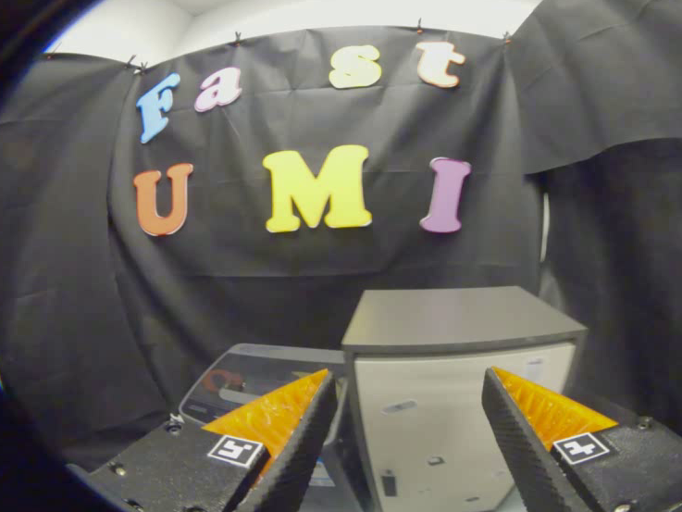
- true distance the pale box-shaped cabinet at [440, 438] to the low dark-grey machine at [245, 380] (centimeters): 46.2
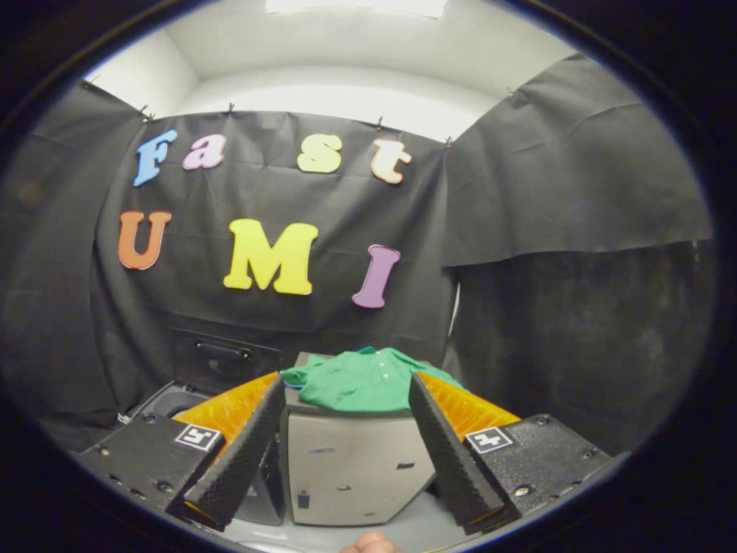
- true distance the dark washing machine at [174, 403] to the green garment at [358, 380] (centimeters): 60.1
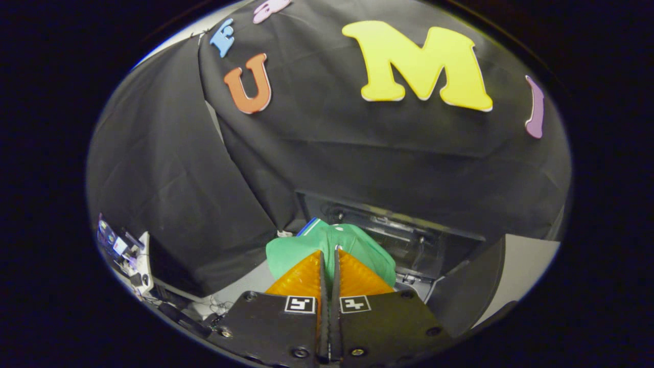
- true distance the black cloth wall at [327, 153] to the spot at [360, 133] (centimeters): 16.0
